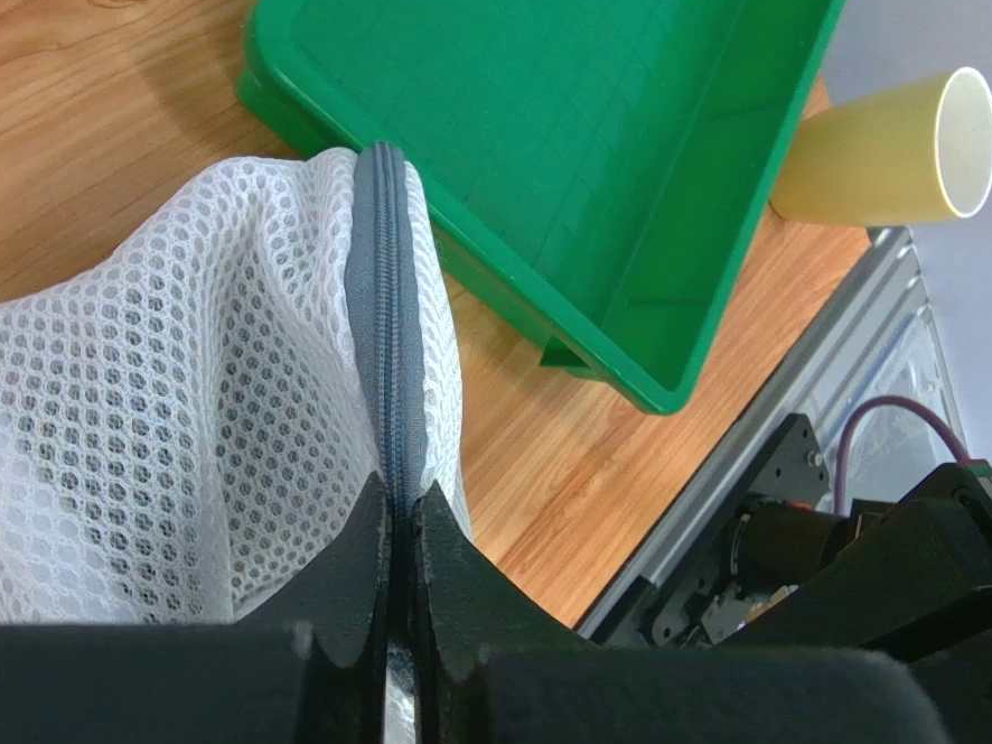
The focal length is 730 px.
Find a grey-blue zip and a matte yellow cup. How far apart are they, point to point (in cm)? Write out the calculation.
Grey-blue zip: pixel (381, 280), depth ~ 14.1 cm
Matte yellow cup: pixel (888, 165), depth ~ 40.0 cm
Difference in the image plane ~ 29.2 cm
Depth difference = 40.0 - 14.1 = 25.9 cm
Total distance = sqrt(difference in the image plane**2 + depth difference**2) = sqrt(29.2**2 + 25.9**2) = 39.0 cm
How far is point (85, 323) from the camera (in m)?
0.148
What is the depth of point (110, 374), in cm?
14.6
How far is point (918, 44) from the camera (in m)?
0.487
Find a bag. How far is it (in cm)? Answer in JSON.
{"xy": [161, 409], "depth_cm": 14.7}
